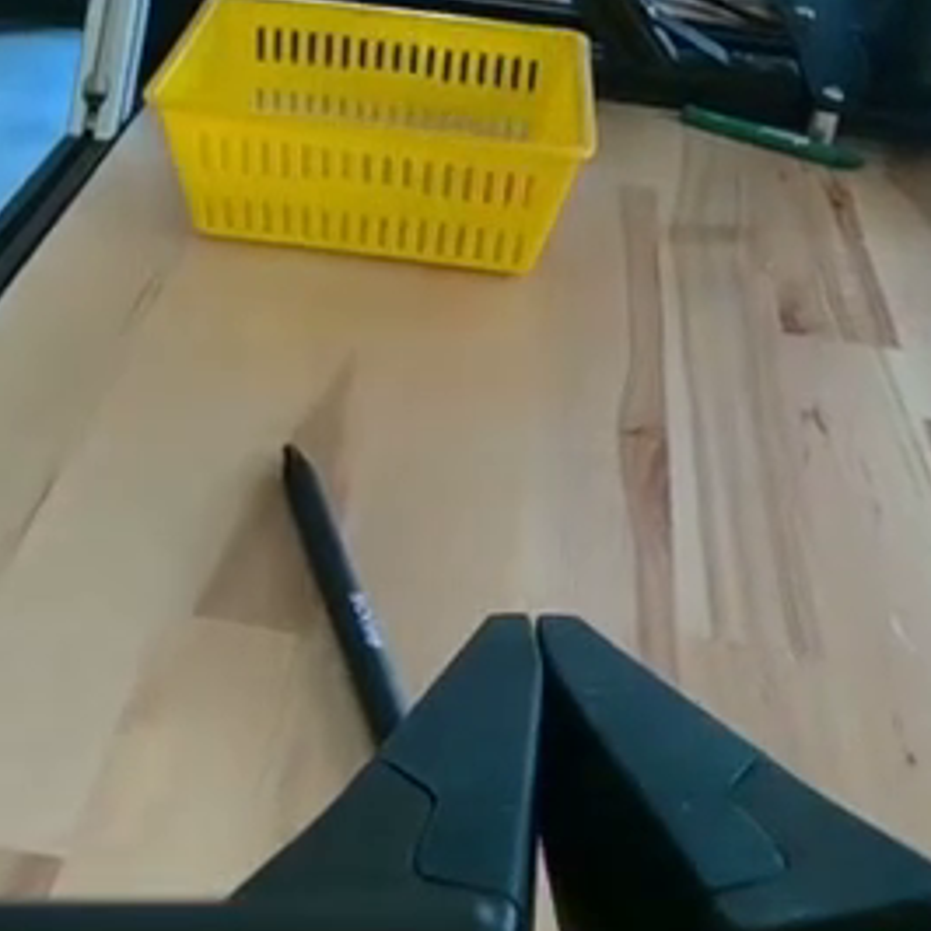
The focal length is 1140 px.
In the photo, compared with the yellow bin near (383, 131), is the black pen near (351, 617) down or up?
[1] up
[2] down
[2] down
Is the yellow bin near (383, 131) narrow enough to fit between gripper fingers that open to 10 cm?
[1] Yes
[2] No
[2] No
